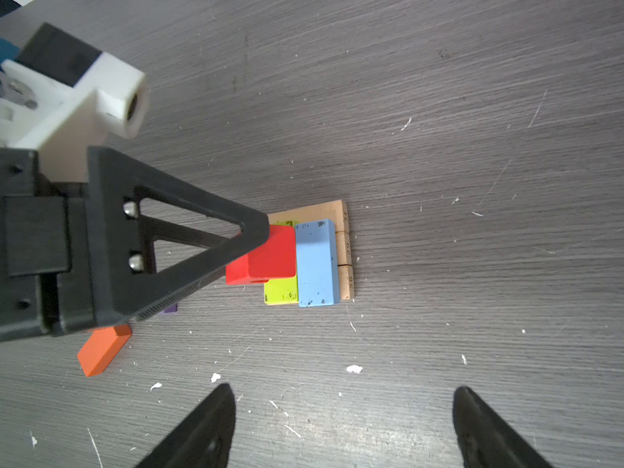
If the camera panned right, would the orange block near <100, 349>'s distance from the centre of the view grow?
yes

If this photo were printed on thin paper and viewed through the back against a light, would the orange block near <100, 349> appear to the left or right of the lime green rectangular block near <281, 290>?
right

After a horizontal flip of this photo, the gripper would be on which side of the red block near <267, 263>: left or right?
left

